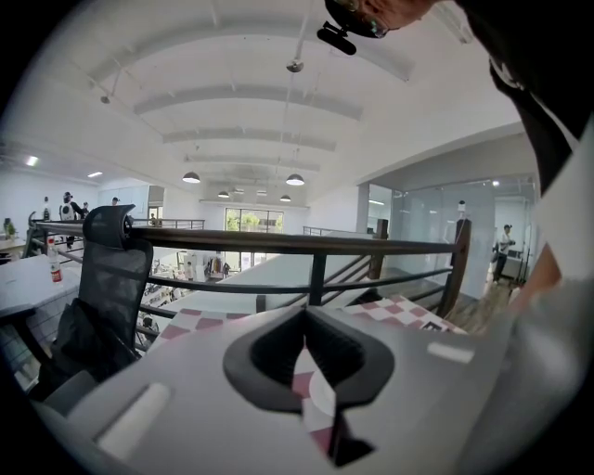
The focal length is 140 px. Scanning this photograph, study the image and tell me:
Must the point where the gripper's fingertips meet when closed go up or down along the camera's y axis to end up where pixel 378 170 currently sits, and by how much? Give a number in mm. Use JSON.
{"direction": "up", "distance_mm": 1273}

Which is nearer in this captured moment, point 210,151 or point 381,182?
point 381,182

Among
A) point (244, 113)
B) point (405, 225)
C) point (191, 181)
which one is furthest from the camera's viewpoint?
point (405, 225)

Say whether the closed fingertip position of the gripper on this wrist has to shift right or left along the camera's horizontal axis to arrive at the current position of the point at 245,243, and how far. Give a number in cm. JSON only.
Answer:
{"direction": "left", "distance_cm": 20.8}

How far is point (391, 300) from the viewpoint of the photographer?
57.5 cm

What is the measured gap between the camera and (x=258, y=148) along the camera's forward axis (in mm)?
3793

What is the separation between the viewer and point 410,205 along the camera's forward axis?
335.9 centimetres

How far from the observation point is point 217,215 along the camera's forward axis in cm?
496.9

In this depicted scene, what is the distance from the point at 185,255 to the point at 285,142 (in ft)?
17.946

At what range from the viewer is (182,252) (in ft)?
15.043

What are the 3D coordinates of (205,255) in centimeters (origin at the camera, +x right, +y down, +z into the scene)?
(-424.4, 81.4, 555.8)

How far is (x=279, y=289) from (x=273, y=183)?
17.711 ft

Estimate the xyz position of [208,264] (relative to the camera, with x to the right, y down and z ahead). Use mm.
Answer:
(-4145, 1239, 5600)

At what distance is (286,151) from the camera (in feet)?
12.984

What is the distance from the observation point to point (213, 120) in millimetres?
2545

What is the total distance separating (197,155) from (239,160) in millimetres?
1566

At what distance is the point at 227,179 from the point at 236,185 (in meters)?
0.388

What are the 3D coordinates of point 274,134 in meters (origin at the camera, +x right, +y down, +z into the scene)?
(-0.717, -2.833, 3.323)

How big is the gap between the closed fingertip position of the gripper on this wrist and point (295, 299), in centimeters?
213.6

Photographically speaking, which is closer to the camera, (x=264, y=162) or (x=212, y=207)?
(x=264, y=162)

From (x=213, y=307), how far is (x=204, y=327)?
5.756 ft

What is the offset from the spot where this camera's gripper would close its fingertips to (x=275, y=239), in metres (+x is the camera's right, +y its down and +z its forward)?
(-0.102, -0.045, 0.407)

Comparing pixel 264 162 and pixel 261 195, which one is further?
pixel 261 195

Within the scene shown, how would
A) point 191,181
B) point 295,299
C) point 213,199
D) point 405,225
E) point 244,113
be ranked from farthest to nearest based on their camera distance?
point 213,199 → point 405,225 → point 191,181 → point 244,113 → point 295,299

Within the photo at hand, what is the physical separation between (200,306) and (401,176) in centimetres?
447.6

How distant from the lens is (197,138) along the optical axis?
289.9cm

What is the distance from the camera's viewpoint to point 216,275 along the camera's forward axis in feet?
18.254
